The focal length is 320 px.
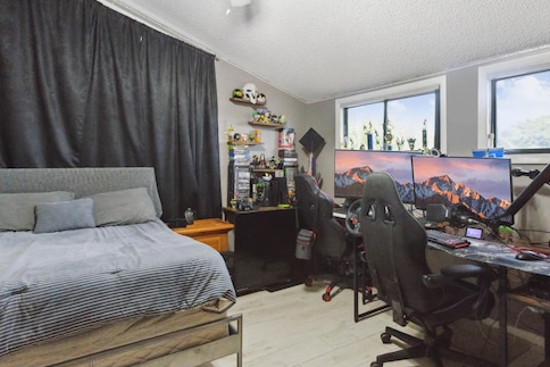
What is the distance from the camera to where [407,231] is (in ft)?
5.35

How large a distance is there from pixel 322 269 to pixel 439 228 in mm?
1593

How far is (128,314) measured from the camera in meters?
1.38

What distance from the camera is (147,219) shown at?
106 inches

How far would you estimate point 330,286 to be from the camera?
119 inches

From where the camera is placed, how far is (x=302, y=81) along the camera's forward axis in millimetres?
3658

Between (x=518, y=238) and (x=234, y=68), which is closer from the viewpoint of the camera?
(x=518, y=238)

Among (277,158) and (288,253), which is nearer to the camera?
(288,253)

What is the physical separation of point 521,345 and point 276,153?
286 centimetres

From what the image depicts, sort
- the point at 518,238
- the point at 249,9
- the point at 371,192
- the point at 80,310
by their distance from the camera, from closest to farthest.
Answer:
1. the point at 80,310
2. the point at 371,192
3. the point at 518,238
4. the point at 249,9

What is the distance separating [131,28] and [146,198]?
5.36ft

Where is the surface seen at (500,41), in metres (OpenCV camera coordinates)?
(1.60, -1.01, 2.22)

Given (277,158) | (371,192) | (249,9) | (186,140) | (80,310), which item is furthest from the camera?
(277,158)

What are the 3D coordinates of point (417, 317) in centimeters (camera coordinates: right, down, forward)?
(77, 72, 174)

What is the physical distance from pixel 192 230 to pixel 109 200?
74 centimetres

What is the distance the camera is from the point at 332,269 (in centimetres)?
370

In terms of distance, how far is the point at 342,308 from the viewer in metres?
2.80

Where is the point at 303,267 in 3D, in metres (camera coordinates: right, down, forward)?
(0.31, 0.88, 3.39)

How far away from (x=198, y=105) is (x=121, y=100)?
741 mm

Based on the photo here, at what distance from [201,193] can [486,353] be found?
2.71 meters

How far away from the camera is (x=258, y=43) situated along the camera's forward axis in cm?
311

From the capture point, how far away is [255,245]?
10.4 ft

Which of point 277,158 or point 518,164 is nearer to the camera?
point 518,164
